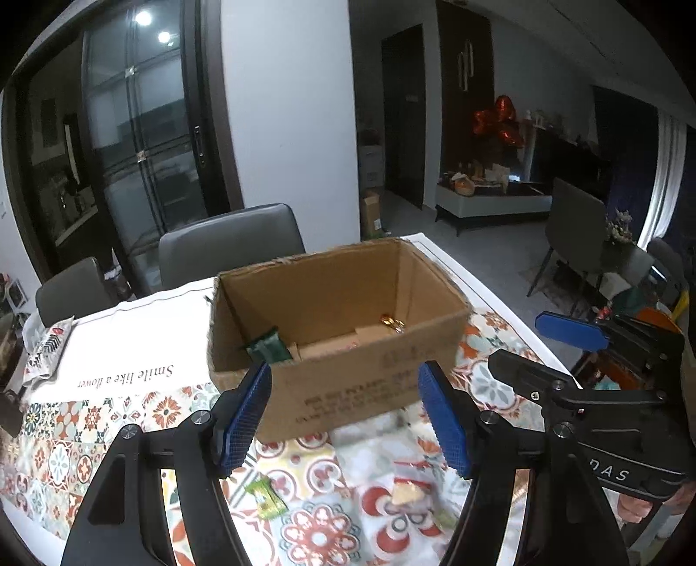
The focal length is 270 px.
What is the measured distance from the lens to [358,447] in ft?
0.879

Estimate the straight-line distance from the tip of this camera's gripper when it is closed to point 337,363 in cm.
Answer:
7.1

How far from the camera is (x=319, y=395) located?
0.727ft

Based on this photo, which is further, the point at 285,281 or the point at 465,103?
the point at 465,103

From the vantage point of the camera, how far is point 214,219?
57.8 cm

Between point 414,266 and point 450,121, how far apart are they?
7.674ft

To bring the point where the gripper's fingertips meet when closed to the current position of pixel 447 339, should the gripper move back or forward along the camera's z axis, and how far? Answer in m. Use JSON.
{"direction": "forward", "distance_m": 0.099}

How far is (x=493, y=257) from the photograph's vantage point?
1.910 meters

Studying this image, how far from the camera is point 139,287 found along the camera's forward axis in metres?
1.287

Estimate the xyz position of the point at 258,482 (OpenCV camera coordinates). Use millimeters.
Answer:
(-92, 199, 224)

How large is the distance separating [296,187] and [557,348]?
1.636 metres

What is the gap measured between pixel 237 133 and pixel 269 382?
1.234m

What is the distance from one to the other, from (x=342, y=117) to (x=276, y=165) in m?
0.394

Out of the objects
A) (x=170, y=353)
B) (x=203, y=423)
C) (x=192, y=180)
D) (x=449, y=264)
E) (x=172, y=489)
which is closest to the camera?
(x=203, y=423)

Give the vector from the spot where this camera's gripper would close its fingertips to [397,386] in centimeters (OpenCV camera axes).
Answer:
(5.3, 5.6, 12.4)

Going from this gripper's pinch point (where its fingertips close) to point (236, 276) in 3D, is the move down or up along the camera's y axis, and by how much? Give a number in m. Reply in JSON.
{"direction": "up", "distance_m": 0.057}

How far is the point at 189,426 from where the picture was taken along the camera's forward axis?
0.069 metres

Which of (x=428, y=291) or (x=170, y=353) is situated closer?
(x=428, y=291)

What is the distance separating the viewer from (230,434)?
0.071m

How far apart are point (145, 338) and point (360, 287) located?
1.398 feet

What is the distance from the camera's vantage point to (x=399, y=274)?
1.157 feet

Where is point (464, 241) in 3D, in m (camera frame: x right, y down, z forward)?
(1.028, -0.467, 2.112)

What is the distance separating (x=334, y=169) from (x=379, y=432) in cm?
123.0

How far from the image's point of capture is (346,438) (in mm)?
278

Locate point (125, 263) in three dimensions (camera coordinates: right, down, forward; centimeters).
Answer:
(-128.2, -19.0, 117.1)

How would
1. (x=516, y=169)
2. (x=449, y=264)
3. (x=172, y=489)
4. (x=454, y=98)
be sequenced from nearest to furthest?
(x=172, y=489), (x=449, y=264), (x=454, y=98), (x=516, y=169)
